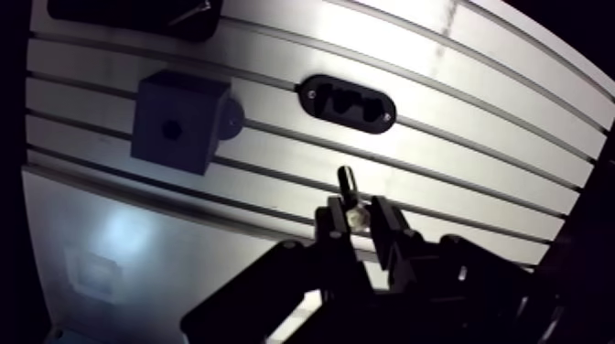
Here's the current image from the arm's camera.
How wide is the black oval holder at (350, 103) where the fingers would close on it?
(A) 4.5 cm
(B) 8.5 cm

A

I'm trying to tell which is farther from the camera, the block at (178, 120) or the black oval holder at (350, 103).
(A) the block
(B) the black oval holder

B

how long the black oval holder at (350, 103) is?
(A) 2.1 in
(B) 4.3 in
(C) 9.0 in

B

